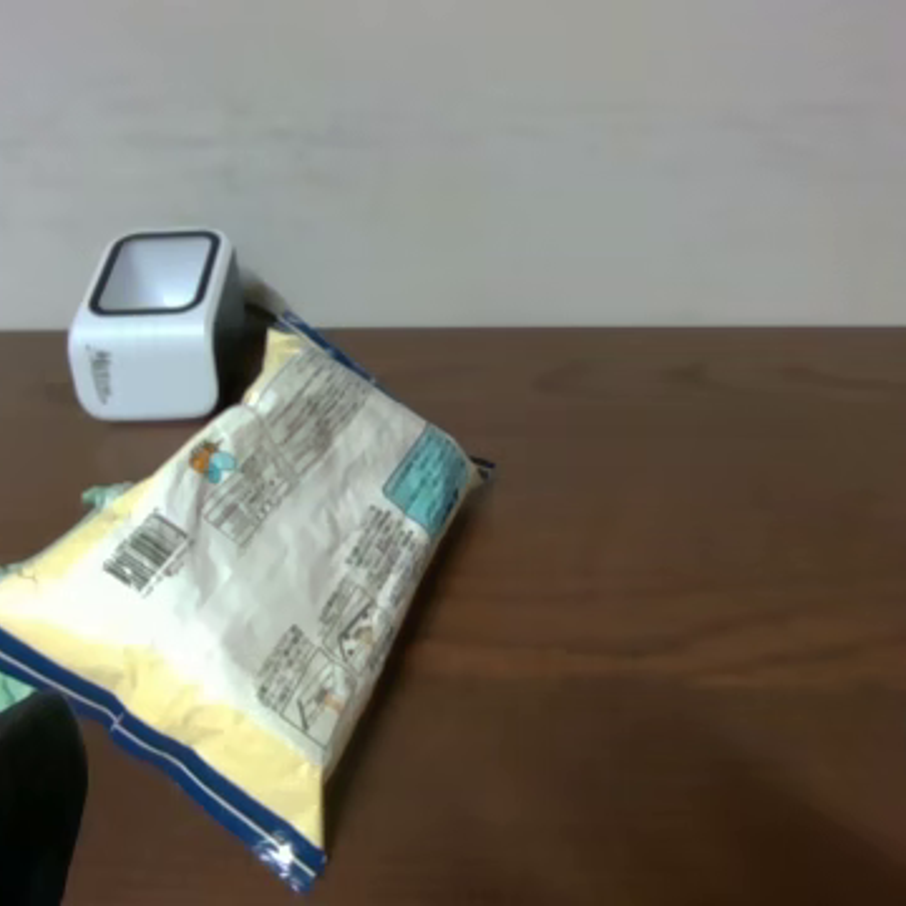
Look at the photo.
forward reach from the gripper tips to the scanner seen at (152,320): 0.40 m
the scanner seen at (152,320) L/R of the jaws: left
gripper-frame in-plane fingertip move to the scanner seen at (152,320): left by 0.20 m, down by 0.06 m
